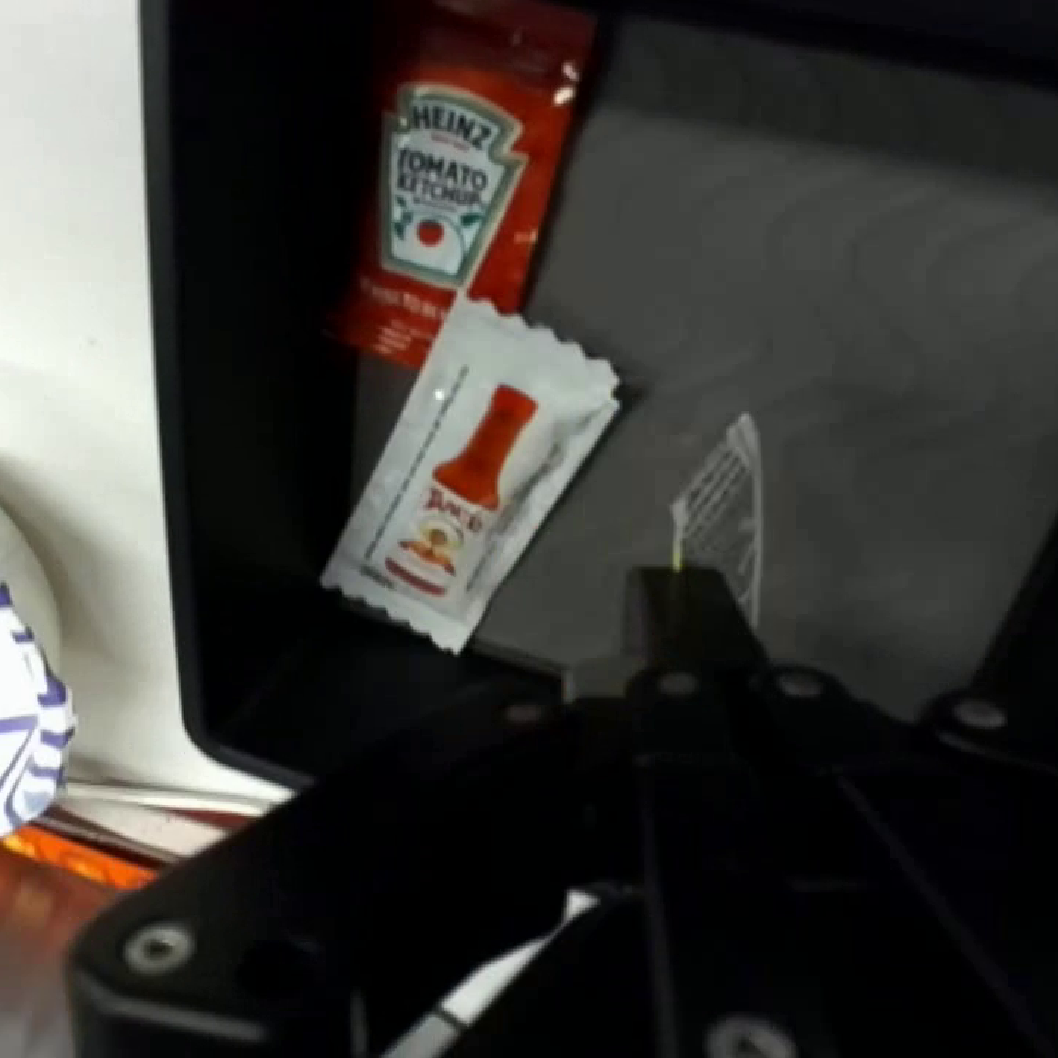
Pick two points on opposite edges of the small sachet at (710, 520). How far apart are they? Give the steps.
True size ≈ 1.6 cm
Edge pixels: (676, 520), (760, 520)
Apparent size = 760 − 676 = 84 px
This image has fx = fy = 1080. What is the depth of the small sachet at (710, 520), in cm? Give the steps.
Depth = focal length × true size ÷ apparent size = 1080 × 1.6 ÷ 84 = 20.6 cm
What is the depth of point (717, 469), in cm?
21.0
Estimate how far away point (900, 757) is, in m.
0.108
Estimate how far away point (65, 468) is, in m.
0.274
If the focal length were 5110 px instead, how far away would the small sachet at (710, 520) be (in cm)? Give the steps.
Depth = focal length × true size ÷ apparent size = 5110 × 1.6 ÷ 84 = 97.3 cm
